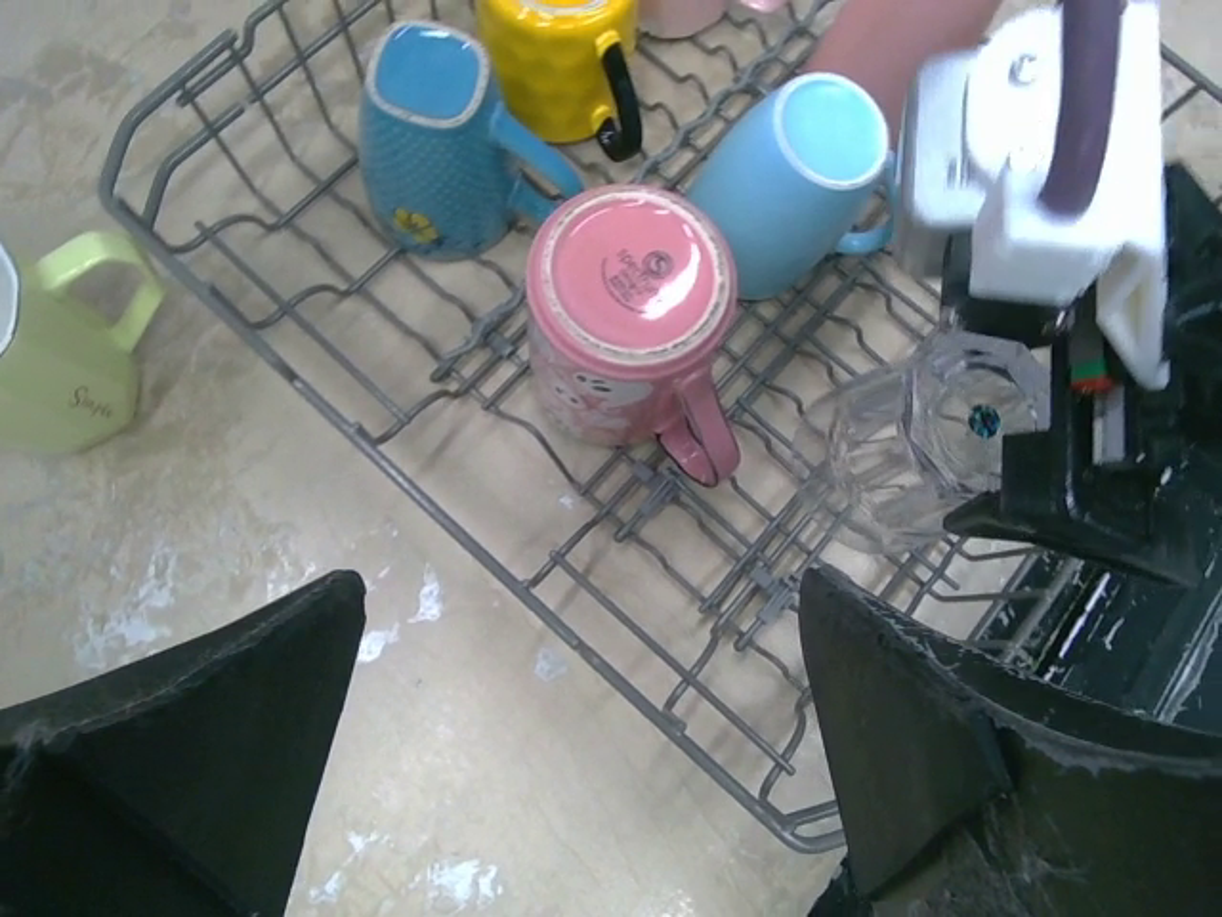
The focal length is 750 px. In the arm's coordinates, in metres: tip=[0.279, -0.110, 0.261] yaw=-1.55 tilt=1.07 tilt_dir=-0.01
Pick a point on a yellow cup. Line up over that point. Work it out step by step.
Yellow cup: at (558, 52)
Where the gripper would land: (573, 626)
Error right in the picture ≈ -0.012 m
Error up in the picture ≈ 0.275 m
Picture right, in the arm's axes = (cos(yaw), sin(yaw)) = (cos(-1.55), sin(-1.55)) = (0.021, -1.000)
Picture up, in the arm's axes = (-sin(yaw), cos(yaw)) = (1.000, 0.021)
Move = error right × picture right + error up × picture up = -0.012 × (0.021, -1.000) + 0.275 × (1.000, 0.021) = (0.275, 0.018) m
Target = tip + move = (0.279, -0.110) + (0.275, 0.018) = (0.554, -0.092) m
Length of the move = √(0.275² + 0.018²) = 0.276 m
Already lined up (within 0.02 m)? 0.276 ≥ 0.02, so no
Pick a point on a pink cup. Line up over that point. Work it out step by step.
Pink cup: at (631, 268)
Where the gripper would land: (573, 626)
Error right in the picture ≈ 0.021 m
Error up in the picture ≈ 0.138 m
Picture right, in the arm's axes = (cos(yaw), sin(yaw)) = (cos(-1.55), sin(-1.55)) = (0.021, -1.000)
Picture up, in the arm's axes = (-sin(yaw), cos(yaw)) = (1.000, 0.021)
Move = error right × picture right + error up × picture up = 0.021 × (0.021, -1.000) + 0.138 × (1.000, 0.021) = (0.138, -0.018) m
Target = tip + move = (0.279, -0.110) + (0.138, -0.018) = (0.417, -0.128) m
Length of the move = √(0.138² + (-0.018)²) = 0.139 m
Already lined up (within 0.02 m)? 0.139 ≥ 0.02, so no
